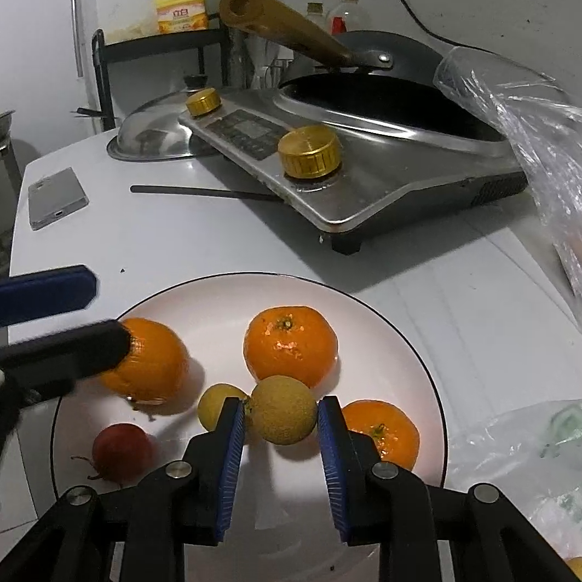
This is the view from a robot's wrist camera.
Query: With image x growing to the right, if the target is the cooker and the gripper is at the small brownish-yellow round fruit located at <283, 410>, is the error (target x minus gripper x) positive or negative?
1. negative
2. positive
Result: 2
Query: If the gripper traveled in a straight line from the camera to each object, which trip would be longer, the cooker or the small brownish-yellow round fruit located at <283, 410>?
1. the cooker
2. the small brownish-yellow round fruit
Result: 1
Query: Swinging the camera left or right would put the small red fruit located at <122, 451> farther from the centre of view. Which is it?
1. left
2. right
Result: 2
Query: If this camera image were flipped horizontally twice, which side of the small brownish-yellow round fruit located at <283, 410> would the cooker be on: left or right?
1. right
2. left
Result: 1
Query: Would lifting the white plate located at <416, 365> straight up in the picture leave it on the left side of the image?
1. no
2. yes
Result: 1
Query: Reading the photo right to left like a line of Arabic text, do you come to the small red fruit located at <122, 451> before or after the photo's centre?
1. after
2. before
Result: 1
